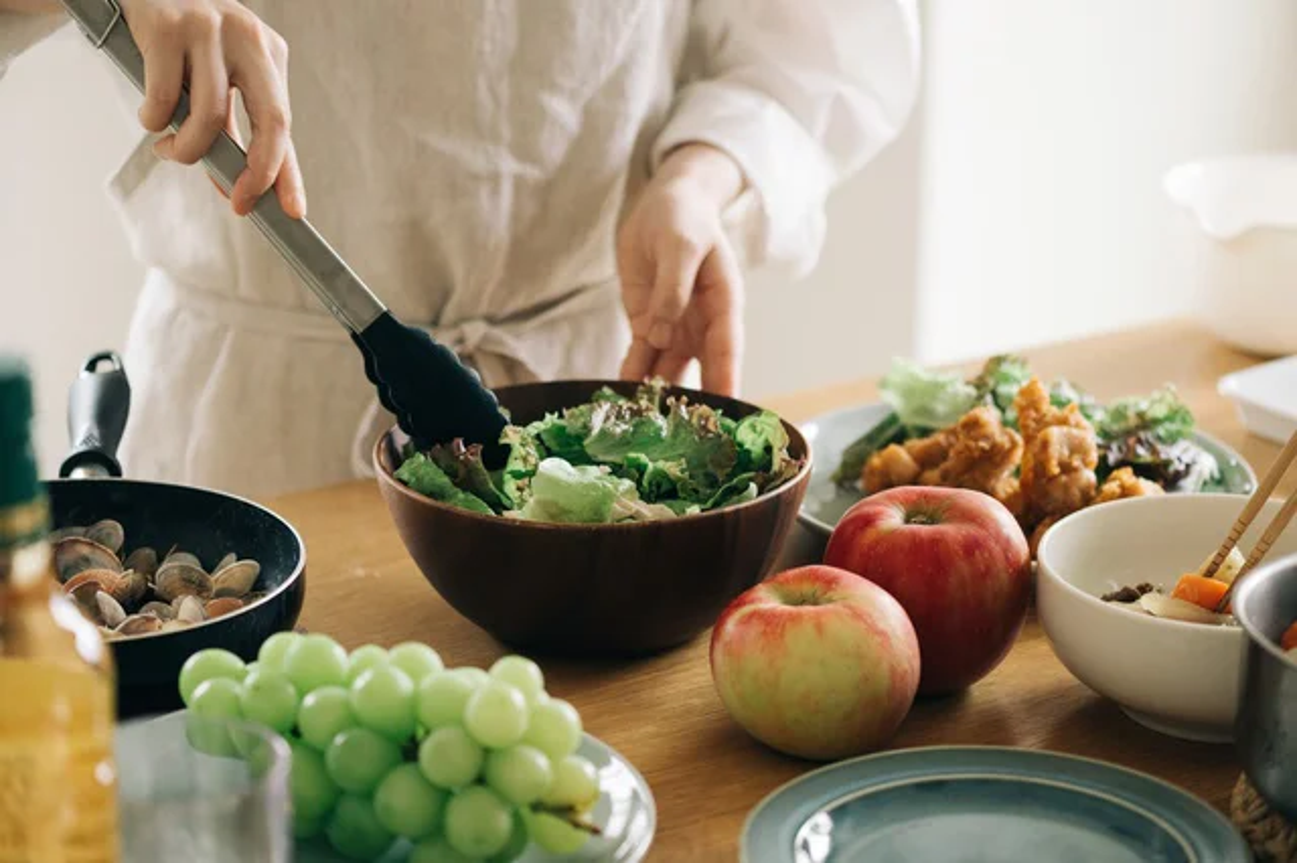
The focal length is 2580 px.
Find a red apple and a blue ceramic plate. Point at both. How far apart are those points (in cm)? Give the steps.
Red apple: at (815, 663), depth ≈ 113.0 cm
Blue ceramic plate: at (872, 416), depth ≈ 154.3 cm
Difference in the image plane ≈ 12.6 cm
Depth difference = 154.3 − 113.0 = 41.3 cm
Distance = √(difference in the image plane² + depth difference²) = √(12.6² + 41.3²) = 43.2 cm
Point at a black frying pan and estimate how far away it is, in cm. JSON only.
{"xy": [163, 531], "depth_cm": 124.6}
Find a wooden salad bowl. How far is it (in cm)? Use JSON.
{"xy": [590, 560], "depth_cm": 118.9}
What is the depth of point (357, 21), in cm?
152.7
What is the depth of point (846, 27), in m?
1.701
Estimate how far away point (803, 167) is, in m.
1.697
